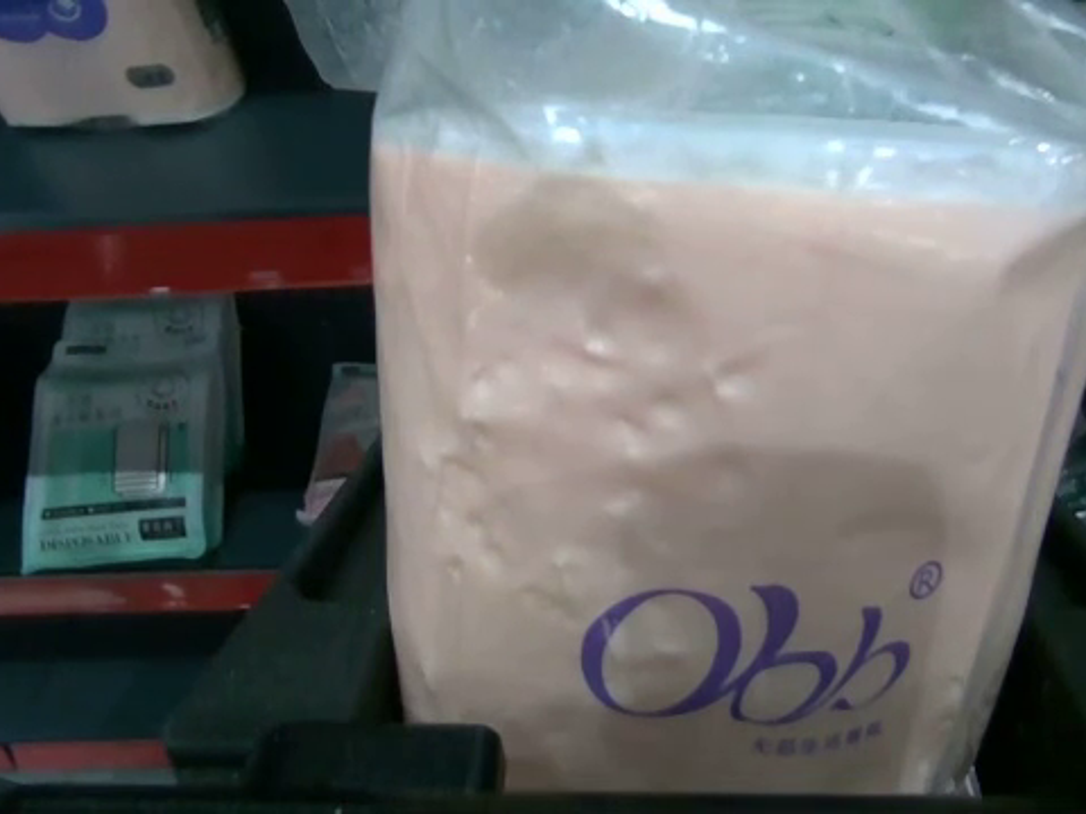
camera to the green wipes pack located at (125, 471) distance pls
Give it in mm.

745 mm

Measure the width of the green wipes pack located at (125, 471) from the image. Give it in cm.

18.1 cm

